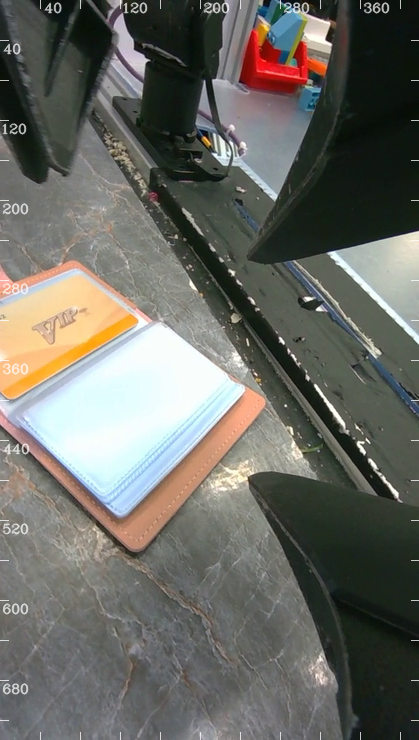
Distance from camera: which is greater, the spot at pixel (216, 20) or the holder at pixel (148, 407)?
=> The spot at pixel (216, 20).
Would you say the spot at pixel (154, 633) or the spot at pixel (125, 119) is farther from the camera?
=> The spot at pixel (125, 119).
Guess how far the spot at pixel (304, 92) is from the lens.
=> 70.4 centimeters.
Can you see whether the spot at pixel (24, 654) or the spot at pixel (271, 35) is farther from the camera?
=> The spot at pixel (271, 35).
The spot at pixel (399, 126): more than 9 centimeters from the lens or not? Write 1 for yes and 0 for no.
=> 0
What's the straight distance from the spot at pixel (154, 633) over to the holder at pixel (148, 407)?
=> 9.2 centimeters.
